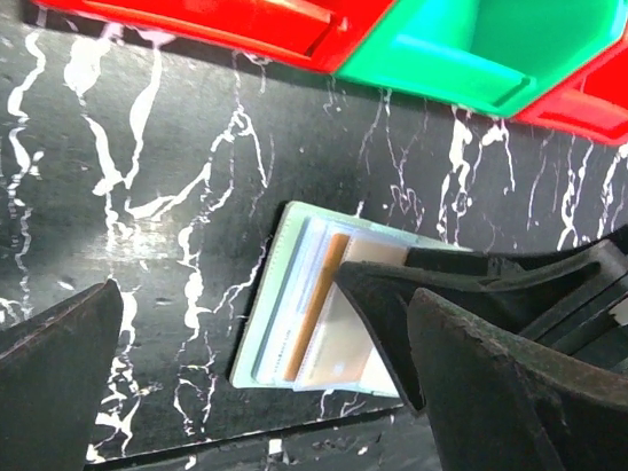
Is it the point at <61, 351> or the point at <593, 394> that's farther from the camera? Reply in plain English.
Farther: the point at <61, 351>

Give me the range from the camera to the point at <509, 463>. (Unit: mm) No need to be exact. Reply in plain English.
Maybe 88 millimetres.

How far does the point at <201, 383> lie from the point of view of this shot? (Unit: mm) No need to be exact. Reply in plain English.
254 millimetres from the camera.

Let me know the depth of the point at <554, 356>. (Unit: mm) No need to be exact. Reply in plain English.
Somewhere near 95 millimetres.

